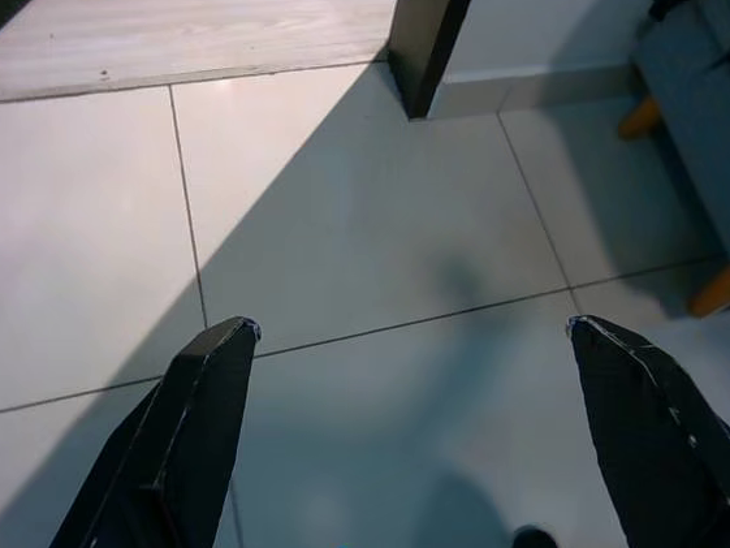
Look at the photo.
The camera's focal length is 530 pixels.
What is the depth value of pixel column 561, row 225?
A. 19.0 in
B. 37.1 in
B. 37.1 in
depth from camera for pixel column 722, row 208
A. 30.5 in
B. 16.9 in
A. 30.5 in
does pixel column 378, row 358 sit further than 20 in away from the lens
A. No
B. Yes
B. Yes
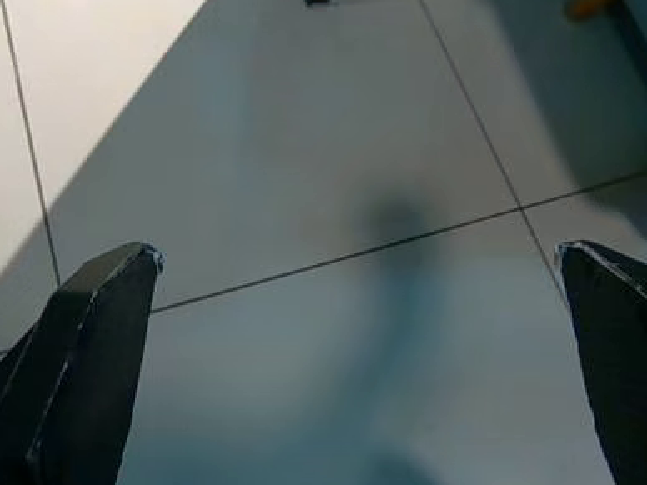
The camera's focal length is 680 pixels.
What is the depth value of pixel column 464, row 442?
A. 17.7 in
B. 32.7 in
C. 60.5 in
B. 32.7 in
depth from camera for pixel column 225, row 49
A. 36.8 in
B. 15.4 in
C. 9.9 in
D. 23.8 in
A. 36.8 in
does pixel column 359, row 27 sit further than 70 in away from the lens
A. No
B. Yes
A. No
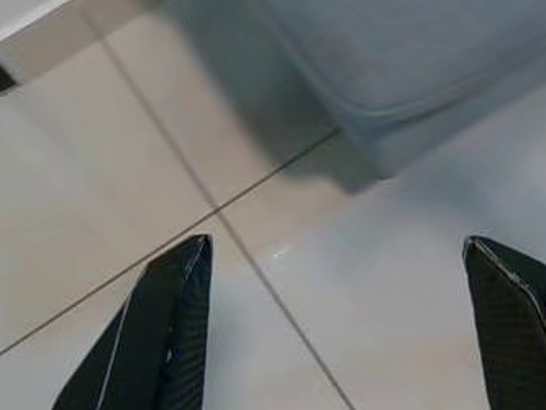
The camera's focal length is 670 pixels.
What is the depth value of pixel column 248, row 261?
A. 34.2 in
B. 143.1 in
C. 69.9 in
D. 16.7 in
A. 34.2 in
depth from camera for pixel column 210, row 110
A. 38.0 in
B. 23.3 in
A. 38.0 in
does pixel column 500, row 287 sit further than 2 in away from the lens
A. No
B. Yes
B. Yes
